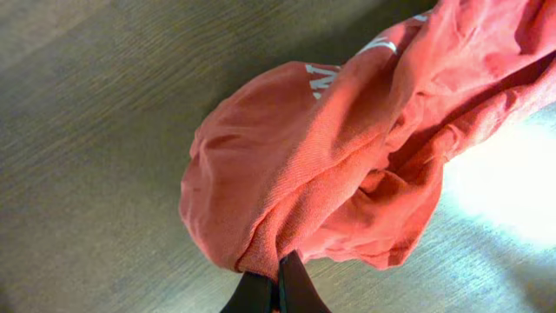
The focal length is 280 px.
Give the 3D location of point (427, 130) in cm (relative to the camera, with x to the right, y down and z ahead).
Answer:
(13.6, -2.4, 25.7)

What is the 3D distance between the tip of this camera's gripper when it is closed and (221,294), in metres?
0.224

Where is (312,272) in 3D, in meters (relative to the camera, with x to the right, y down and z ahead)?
(0.034, 0.118, 0.287)

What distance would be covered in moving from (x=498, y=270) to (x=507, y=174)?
10.2 centimetres

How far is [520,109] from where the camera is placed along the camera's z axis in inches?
9.97

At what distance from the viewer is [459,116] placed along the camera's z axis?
258 mm

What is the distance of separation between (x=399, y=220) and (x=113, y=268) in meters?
0.276

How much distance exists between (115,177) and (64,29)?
0.496 ft

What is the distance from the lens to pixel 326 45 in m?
0.278

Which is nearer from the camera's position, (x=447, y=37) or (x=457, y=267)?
(x=447, y=37)

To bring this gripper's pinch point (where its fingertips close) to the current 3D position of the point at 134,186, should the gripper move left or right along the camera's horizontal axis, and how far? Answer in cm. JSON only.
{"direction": "left", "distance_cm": 14.2}

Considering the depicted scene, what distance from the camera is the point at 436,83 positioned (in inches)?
9.30

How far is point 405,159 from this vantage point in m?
0.259

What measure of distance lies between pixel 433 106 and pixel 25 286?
0.427m

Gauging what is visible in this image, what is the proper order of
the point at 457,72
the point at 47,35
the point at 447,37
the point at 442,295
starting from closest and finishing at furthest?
the point at 447,37 → the point at 457,72 → the point at 47,35 → the point at 442,295

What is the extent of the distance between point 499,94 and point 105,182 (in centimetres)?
38.0

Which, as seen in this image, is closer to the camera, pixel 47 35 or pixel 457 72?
pixel 457 72

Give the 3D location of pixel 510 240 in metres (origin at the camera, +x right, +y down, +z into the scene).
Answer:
(0.243, 0.088, 0.293)

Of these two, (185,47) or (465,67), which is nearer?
(465,67)

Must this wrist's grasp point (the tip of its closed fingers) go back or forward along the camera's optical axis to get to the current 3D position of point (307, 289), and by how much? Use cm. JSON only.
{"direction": "back", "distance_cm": 3.2}

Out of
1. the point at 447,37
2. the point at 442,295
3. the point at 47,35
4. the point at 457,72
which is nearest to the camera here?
the point at 447,37

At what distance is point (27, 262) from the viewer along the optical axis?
0.277 metres

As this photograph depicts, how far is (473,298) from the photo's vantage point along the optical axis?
11.60 inches

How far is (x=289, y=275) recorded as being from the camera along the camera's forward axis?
0.228 feet

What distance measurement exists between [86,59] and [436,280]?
417mm

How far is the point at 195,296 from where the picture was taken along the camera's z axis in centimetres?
28.4

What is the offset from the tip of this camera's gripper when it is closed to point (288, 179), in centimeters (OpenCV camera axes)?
(0.4, -2.6, 0.6)
